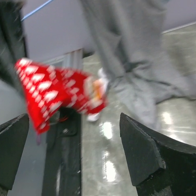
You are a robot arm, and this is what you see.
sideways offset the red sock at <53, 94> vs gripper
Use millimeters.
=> Estimate: 24 mm to the left.
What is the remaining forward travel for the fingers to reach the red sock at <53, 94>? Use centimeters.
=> Looks like 3.8 cm.
